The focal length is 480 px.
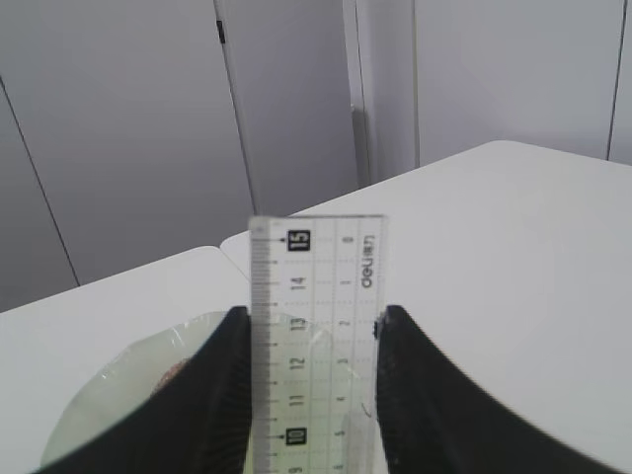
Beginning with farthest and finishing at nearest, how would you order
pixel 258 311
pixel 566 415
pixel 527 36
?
pixel 527 36 > pixel 566 415 > pixel 258 311

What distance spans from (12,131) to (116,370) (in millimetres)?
756

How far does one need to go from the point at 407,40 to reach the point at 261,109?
15.39 inches

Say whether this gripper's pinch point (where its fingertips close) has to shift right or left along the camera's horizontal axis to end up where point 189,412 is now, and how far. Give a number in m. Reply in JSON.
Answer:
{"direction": "left", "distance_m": 0.018}

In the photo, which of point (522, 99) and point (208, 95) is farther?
point (208, 95)

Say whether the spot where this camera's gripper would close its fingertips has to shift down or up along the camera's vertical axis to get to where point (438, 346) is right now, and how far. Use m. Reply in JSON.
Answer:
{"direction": "down", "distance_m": 0.097}

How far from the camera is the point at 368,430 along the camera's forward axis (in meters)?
0.126

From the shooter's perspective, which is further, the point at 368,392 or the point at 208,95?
the point at 208,95

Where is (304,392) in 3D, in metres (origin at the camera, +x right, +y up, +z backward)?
(-0.003, -0.042, -0.116)

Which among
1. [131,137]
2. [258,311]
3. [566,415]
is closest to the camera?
[258,311]

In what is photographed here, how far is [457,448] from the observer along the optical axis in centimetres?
6.4

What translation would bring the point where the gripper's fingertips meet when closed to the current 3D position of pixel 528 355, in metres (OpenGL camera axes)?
(0.190, -0.098, -0.317)

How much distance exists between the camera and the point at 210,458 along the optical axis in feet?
0.208

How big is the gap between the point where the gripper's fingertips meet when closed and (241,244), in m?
0.618

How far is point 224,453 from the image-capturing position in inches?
2.75

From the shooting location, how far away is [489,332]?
1.548ft

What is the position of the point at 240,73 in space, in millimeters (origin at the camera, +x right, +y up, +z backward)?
(-177, 330, -1110)

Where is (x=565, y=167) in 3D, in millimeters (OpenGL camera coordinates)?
(419, 86, -827)

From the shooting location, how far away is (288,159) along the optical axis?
1262mm

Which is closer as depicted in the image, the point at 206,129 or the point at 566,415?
the point at 566,415

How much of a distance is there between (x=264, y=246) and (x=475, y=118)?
3.477 ft

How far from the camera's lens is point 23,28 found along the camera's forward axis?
0.908 metres

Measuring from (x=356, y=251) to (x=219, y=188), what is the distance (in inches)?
43.24

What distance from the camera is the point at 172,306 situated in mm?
594

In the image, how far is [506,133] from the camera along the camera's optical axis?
3.346 feet

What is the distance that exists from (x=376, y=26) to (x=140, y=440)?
4.361 feet
